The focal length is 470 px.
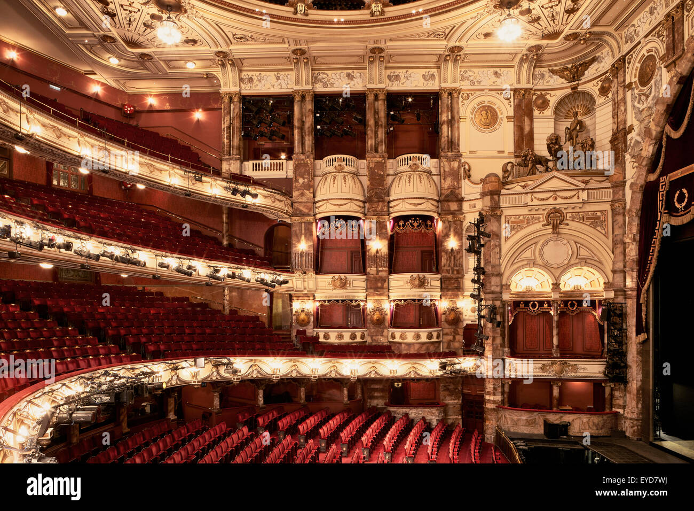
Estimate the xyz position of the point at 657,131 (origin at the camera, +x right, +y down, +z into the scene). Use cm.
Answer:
(730, -290, 1097)

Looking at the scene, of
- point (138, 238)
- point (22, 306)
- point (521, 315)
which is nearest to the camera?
point (22, 306)

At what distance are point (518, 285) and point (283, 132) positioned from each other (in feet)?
31.9

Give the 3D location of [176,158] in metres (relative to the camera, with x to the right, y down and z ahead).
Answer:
(-5.00, -2.84, 13.68)

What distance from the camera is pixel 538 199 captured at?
1348 cm

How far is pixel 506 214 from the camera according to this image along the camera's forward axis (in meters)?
13.8

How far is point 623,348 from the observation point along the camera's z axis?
12297mm

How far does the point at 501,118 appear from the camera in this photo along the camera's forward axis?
15711mm

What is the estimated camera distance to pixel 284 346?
45.5 feet

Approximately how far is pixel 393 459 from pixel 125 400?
5.60 metres

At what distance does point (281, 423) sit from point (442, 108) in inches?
439

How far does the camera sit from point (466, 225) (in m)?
15.1

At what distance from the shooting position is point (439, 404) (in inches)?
578

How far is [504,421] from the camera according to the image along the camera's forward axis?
13211 mm

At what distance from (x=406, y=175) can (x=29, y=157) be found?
437 inches

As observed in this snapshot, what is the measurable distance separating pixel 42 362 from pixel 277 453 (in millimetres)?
4162

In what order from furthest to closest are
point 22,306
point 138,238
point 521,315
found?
point 521,315 > point 138,238 > point 22,306

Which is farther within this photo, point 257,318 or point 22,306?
point 257,318

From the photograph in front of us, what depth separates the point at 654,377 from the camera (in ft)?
36.6

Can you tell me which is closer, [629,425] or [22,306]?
[22,306]

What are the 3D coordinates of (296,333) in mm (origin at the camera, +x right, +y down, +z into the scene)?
(-1623, 2516, 15023)

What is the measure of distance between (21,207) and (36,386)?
15.7 ft
